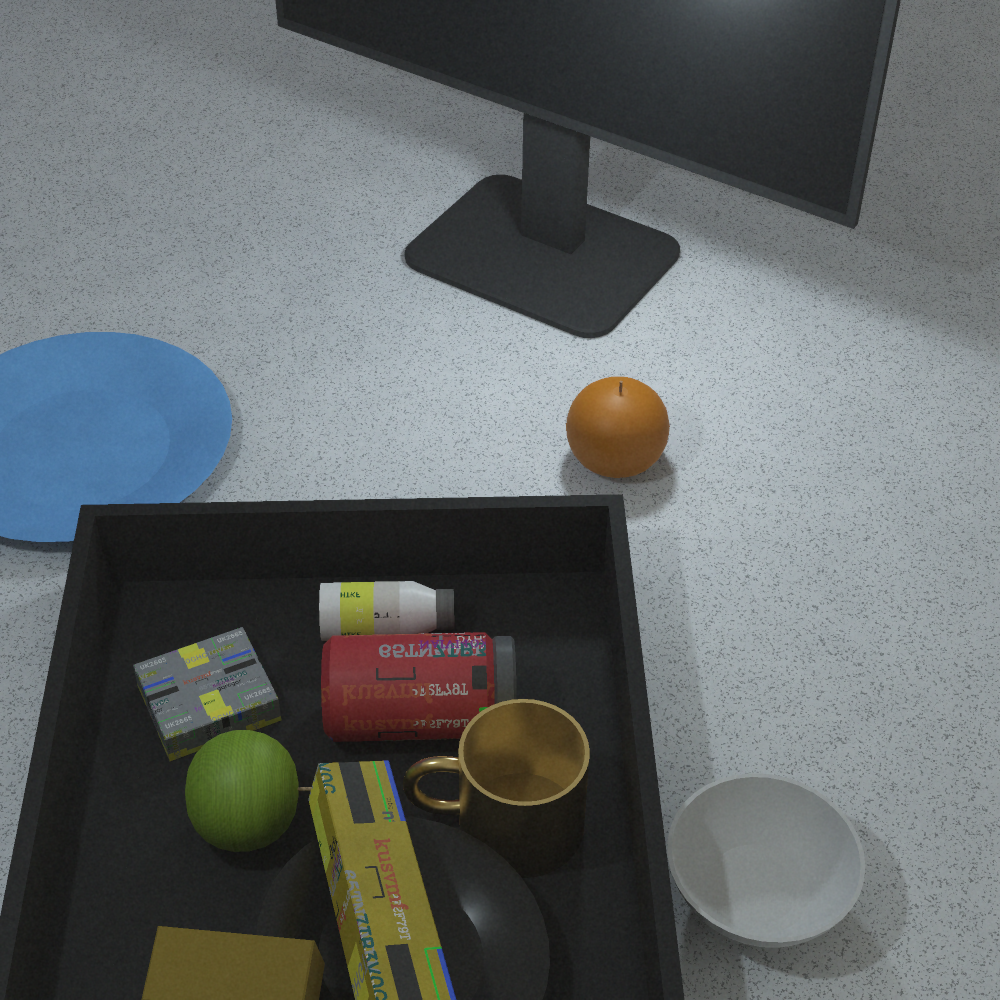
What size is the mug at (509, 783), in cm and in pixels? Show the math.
True span ≈ 9.8 cm
Opposite edges: (474, 836), (559, 709)
Apparent span = √((559 - 474)² + (836 - 709)²) = 153 px
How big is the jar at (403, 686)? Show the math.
True span ≈ 13.0 cm
Opposite edges: (321, 689), (515, 684)
Apparent span = √((515 - 321)² + (689 - 684)²) = 194 px
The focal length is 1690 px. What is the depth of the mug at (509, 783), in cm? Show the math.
Distance = focal length × true span / apparent span = 1690 × 9.8 / 153 = 108.2 cm
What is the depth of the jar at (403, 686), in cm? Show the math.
Distance = focal length × true span / apparent span = 1690 × 13.0 / 194 = 113.2 cm
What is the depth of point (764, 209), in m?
1.64
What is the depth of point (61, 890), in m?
1.10
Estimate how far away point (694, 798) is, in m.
1.10
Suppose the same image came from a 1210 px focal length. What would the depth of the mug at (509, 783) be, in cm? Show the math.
Distance = focal length × true span / apparent span = 1210 × 9.8 / 153 = 77.5 cm
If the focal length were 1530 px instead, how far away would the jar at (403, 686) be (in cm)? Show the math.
Distance = focal length × true span / apparent span = 1530 × 13.0 / 194 = 102.5 cm
